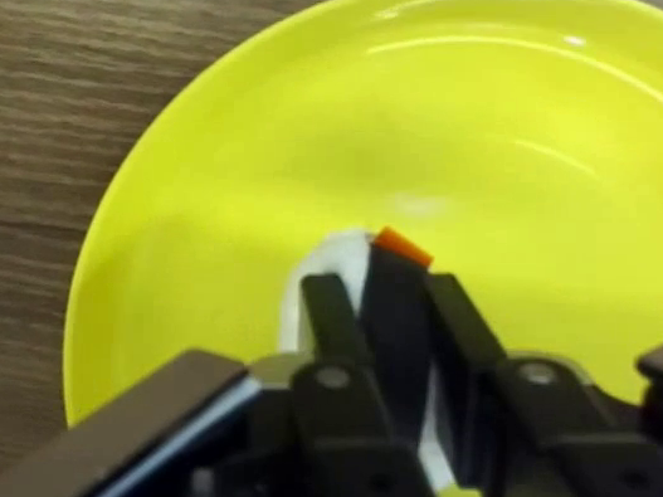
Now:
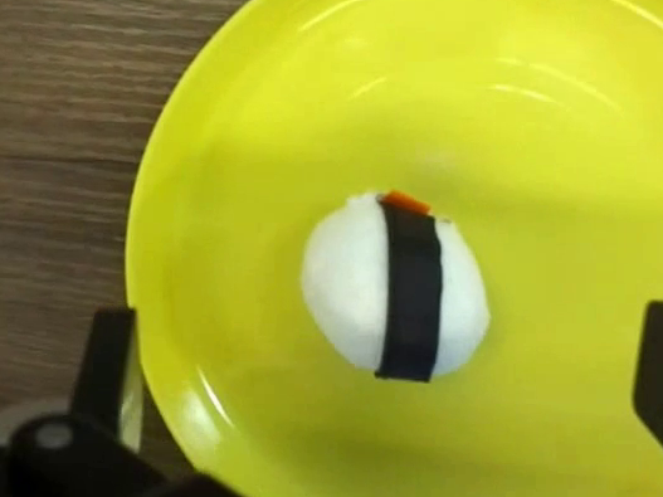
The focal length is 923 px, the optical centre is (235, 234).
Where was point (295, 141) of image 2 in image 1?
[263, 216]
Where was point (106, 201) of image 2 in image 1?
[46, 272]
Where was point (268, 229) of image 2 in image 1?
[230, 312]
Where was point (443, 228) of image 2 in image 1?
moved
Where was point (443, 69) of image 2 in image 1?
[433, 144]
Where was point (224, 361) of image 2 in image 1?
hidden
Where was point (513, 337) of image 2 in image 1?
hidden
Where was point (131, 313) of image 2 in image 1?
on the gripper
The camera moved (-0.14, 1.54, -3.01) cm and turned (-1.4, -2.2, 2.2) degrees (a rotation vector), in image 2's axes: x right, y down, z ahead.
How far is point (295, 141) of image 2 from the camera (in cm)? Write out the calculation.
Same point in image 1: (263, 216)
Lens distortion: small
With the camera's turn undone = (263, 216) rotated by (1.4, 2.2, -2.2) degrees = (297, 192)
Parallax in y = 192 - 141 = 51 px
Pixels from centre = 192 - 234 = -42 px
Depth = (focal length * move down - pixels from centre * move ahead) / parallax = (923 * 1.54 - (-42) * (-3.01)) / 51 = (1421.42 - 126.42) / 51 = 1295 / 51 = 25.4 cm
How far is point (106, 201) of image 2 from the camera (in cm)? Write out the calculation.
Same point in image 1: (46, 272)
Lens distortion: small
With the camera's turn undone = (46, 272) rotated by (1.4, 2.2, -2.2) degrees = (84, 256)
Parallax in y = 256 - 201 = 55 px
Pixels from centre = 256 - 234 = 22 px
Depth = (focal length * move down - pixels from centre * move ahead) / parallax = (923 * 1.54 - 22 * (-3.01)) / 55 = (1421.42 - (-66.22)) / 55 = 1487.64 / 55 = 27.0 cm
